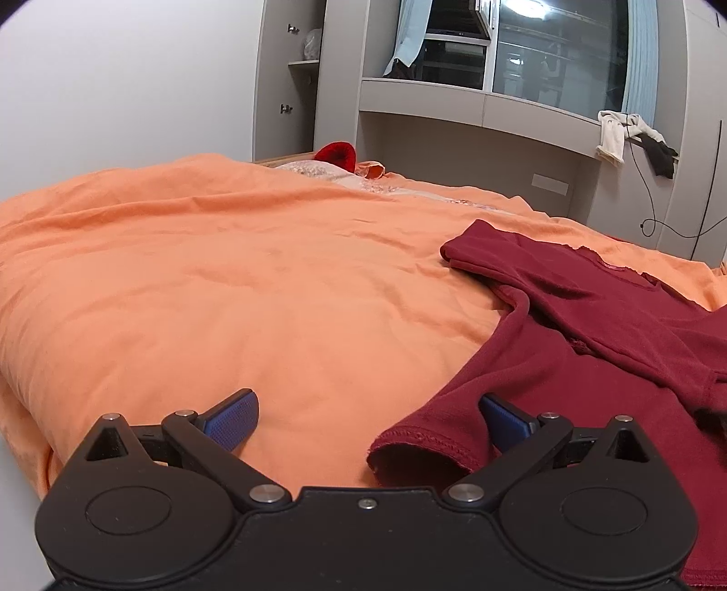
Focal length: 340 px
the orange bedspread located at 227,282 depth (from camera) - 270 millimeters
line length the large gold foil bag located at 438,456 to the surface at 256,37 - large gold foil bag not found
